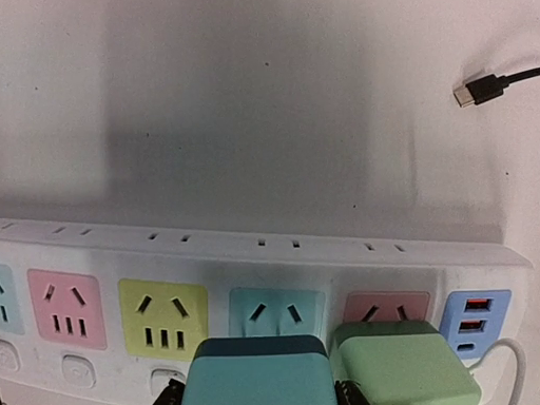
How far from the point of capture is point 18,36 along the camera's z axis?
0.425 feet

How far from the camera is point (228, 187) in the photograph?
5.77 inches

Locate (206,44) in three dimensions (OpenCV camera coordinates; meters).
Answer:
(-0.025, -0.064, 0.135)

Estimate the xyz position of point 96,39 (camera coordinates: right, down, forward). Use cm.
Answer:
(-7.3, -7.0, 13.2)

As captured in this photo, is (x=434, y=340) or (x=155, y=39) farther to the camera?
(x=155, y=39)

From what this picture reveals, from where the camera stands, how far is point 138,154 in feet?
0.469

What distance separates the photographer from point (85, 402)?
0.168 meters

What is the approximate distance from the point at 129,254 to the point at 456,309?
0.418 ft

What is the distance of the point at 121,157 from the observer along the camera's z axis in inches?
5.62

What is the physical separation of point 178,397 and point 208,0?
142 millimetres

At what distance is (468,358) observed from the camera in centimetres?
13.4

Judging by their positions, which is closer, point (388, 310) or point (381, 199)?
point (388, 310)

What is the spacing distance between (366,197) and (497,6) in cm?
11.6

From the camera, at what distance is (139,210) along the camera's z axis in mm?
147

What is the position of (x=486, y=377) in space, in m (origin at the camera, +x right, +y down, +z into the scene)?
(0.103, 0.081, 0.136)

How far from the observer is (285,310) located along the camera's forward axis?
12.6 cm

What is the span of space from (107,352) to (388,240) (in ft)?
0.417

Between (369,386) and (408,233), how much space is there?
0.259ft

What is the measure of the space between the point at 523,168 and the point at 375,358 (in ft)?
0.396

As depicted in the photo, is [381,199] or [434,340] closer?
[434,340]

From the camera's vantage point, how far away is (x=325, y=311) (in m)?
0.126
